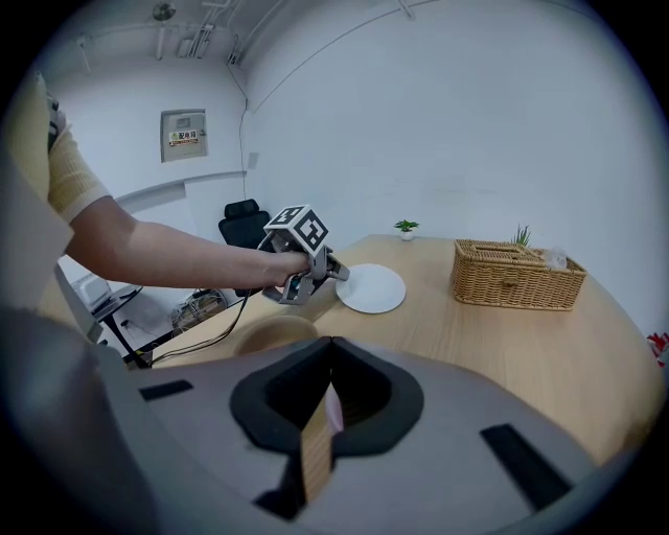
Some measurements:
[INFO] dist the spot at pixel (479, 225) to the white plate at (370, 287): 25.3in
[INFO] measured depth of the spot at pixel (212, 325): 11.6in
[INFO] pixel of the brown bowl: (274, 331)
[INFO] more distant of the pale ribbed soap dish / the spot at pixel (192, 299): pale ribbed soap dish not visible
